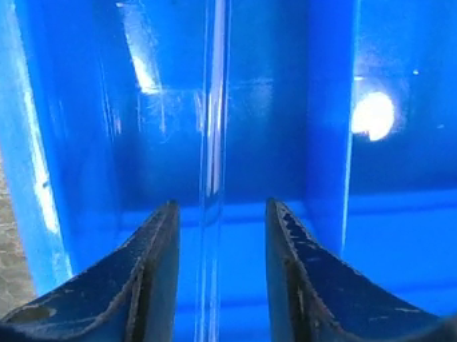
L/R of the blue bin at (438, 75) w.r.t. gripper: right
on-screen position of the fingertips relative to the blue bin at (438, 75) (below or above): below
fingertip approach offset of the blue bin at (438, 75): 7.4 cm
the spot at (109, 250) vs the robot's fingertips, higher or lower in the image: lower
